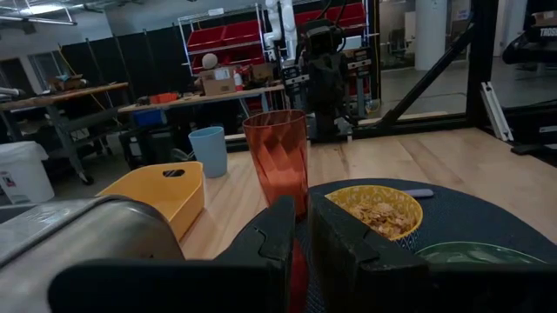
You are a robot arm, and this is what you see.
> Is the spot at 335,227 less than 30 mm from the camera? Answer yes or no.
No.
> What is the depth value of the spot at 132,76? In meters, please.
4.53 m.
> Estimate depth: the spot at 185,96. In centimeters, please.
309 cm.
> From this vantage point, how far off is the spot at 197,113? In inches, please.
131 in.
